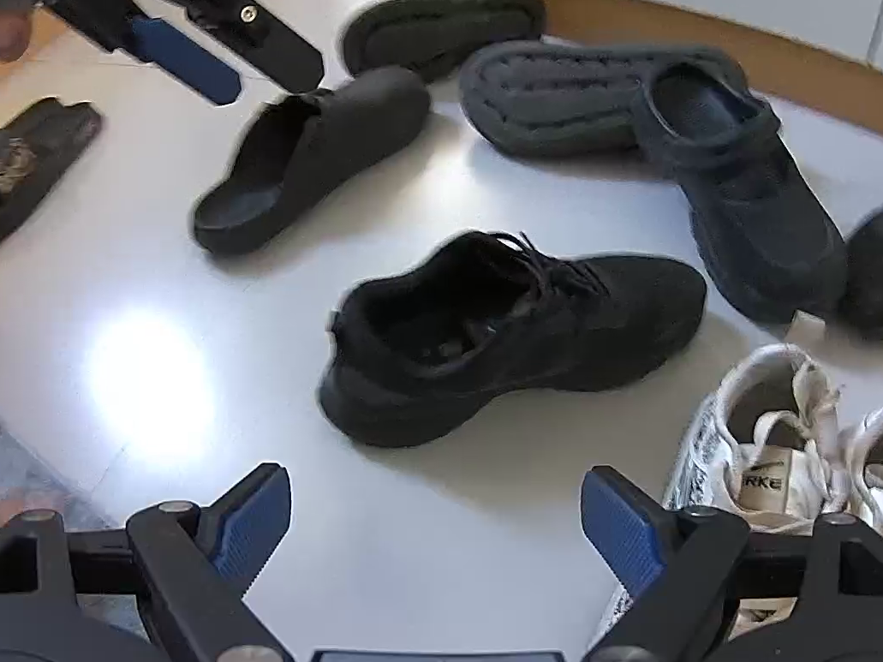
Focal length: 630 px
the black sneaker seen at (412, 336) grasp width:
10 cm.
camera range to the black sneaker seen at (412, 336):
42 cm.
